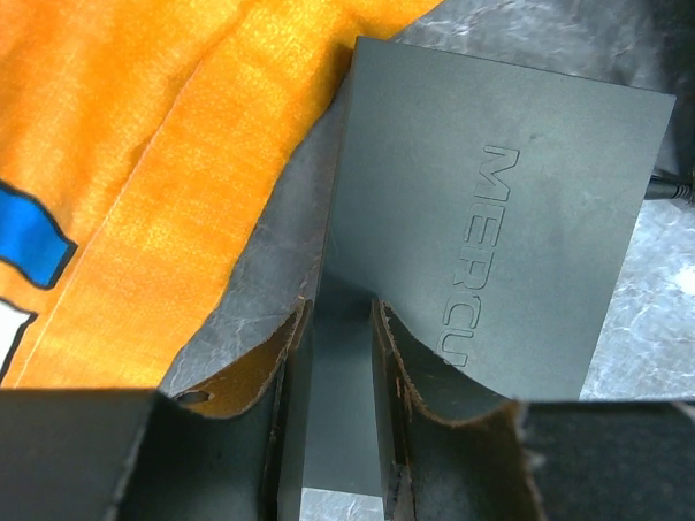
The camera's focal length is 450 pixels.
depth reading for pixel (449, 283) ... 15.2 cm
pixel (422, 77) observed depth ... 13.5 cm
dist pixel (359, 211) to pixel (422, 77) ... 4.5 cm
